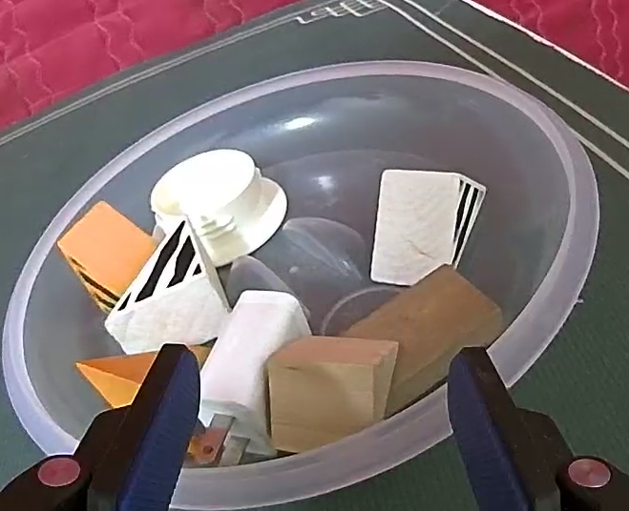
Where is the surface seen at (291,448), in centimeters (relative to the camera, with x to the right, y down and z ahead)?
(-0.6, 5.3, 15.6)

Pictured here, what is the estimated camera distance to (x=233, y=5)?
1.655ft

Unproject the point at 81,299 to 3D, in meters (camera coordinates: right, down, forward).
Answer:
(-0.099, 0.020, 0.238)

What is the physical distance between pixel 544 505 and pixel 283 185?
8.74 inches

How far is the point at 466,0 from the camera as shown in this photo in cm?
41.0

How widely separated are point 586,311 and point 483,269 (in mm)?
40

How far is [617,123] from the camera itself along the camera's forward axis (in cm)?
24.5

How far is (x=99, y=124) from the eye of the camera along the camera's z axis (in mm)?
432

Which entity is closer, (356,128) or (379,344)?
(379,344)

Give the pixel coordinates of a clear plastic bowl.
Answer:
(586,208)

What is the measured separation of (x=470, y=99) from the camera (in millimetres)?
241

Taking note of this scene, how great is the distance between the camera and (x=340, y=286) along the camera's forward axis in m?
0.22

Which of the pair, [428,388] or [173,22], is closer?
[428,388]

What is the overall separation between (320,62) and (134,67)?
0.21m

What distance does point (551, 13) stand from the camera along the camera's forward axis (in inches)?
21.78

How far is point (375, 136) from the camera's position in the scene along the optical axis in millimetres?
276

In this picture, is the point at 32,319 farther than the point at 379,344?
Yes

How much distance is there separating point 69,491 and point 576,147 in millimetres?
185
